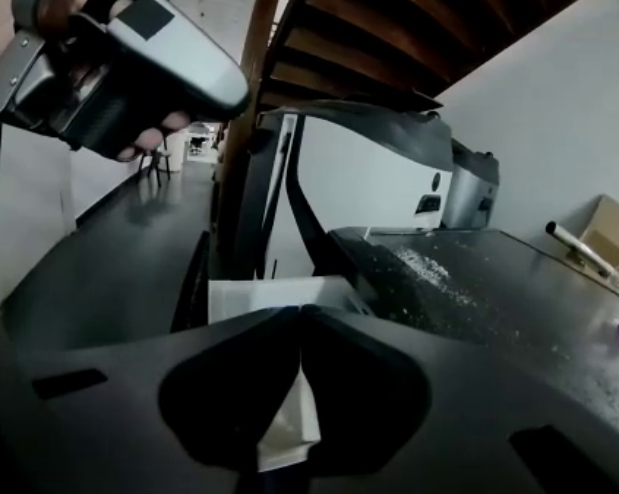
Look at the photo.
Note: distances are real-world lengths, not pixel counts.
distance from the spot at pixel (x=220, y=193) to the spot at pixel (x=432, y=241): 1.5 meters
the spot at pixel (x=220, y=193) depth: 1.5 meters
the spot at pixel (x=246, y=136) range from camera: 1.3 meters
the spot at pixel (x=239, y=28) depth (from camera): 2.4 meters
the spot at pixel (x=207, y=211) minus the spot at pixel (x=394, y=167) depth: 1.9 meters
